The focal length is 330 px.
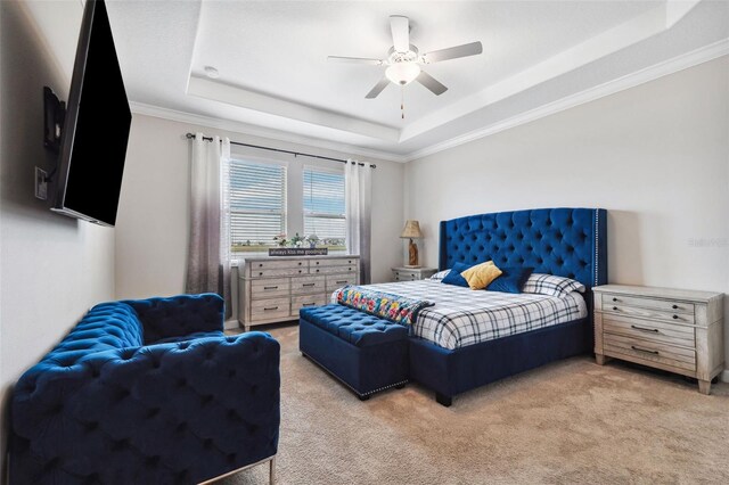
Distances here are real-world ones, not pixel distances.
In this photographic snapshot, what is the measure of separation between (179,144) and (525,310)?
4213 millimetres

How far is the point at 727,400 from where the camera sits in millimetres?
2330

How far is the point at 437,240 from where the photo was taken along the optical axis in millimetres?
5406

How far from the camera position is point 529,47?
115 inches

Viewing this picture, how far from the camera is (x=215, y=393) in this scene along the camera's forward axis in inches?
51.9

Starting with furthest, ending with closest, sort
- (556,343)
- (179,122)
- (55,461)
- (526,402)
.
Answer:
1. (179,122)
2. (556,343)
3. (526,402)
4. (55,461)

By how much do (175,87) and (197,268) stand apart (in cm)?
200

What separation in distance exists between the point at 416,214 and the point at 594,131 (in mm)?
2879

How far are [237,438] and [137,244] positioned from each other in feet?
10.6

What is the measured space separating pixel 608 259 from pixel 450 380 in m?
2.32

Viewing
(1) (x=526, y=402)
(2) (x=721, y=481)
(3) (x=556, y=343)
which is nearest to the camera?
(2) (x=721, y=481)

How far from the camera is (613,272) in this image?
331 cm

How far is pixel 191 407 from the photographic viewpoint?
4.18ft

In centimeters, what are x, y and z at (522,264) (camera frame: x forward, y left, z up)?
(394, -189, -27)

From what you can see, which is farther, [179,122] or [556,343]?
[179,122]

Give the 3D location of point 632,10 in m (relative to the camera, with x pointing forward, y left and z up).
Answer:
(2.48, -2.02, 1.74)

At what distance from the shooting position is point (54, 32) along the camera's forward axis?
1466mm

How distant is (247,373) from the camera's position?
1.39 m

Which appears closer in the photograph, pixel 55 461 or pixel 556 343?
pixel 55 461

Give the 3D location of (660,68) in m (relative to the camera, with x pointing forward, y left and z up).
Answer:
(2.96, -2.65, 1.56)

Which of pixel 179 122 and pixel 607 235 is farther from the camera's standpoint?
pixel 179 122

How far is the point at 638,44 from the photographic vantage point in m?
2.63

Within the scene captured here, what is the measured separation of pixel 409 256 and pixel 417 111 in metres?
2.39
